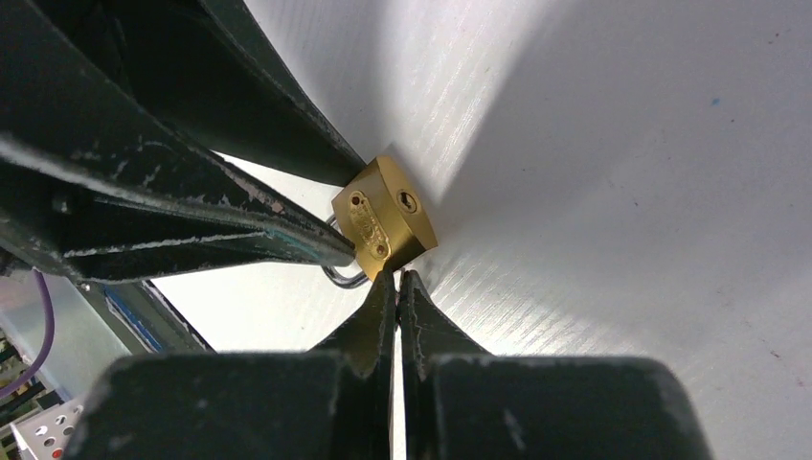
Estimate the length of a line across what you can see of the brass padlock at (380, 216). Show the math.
Actual span ≈ 3.4 cm
Opposite edges: (357, 176), (406, 262)
Span in pixels = √((406 − 357)² + (262 − 176)²) = 99 px
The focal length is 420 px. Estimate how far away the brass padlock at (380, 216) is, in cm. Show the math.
Depth = focal length × actual span ÷ span in pixels = 420 × 3.4 ÷ 99 = 14.4 cm
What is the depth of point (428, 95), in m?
0.135
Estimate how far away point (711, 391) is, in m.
0.119
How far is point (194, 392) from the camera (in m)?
0.032
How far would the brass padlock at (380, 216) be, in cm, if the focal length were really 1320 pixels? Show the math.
Depth = focal length × actual span ÷ span in pixels = 1320 × 3.4 ÷ 99 = 45.3 cm
